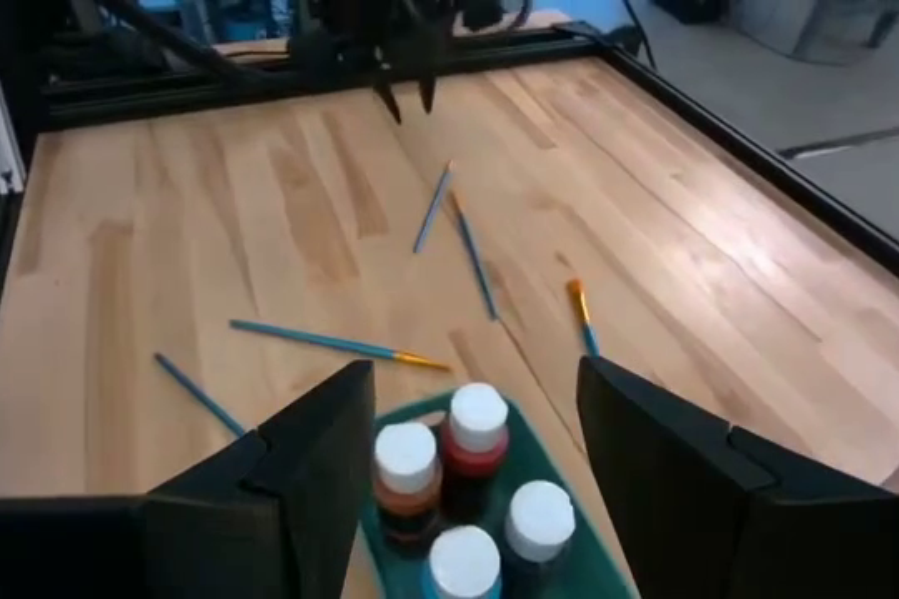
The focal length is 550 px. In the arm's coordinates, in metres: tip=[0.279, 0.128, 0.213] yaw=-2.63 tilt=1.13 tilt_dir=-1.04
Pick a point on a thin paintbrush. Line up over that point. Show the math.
Thin paintbrush: pixel (342, 343)
Going straight down, the gripper lands at: (476, 582)
Gap right in the image ≈ -0.089 m
Gap up in the image ≈ 0.191 m
Image right, in the arm's axes = (cos(yaw), sin(yaw)) = (cos(-2.63), sin(-2.63)) = (-0.872, -0.490)
Image up, in the arm's axes = (-sin(yaw), cos(yaw)) = (0.490, -0.872)
Move = gap right × image right + gap up × image up = -0.089 × (-0.872, -0.490) + 0.191 × (0.490, -0.872) = (0.171, -0.123) m
New position = tip + move = (0.279, 0.128) + (0.171, -0.123) = (0.450, 0.005) m
Length of the move = √(0.171² + (-0.123)²) = 0.211 m
Lined up already (within 0.02 m)? 0.211 ≥ 0.02, so no
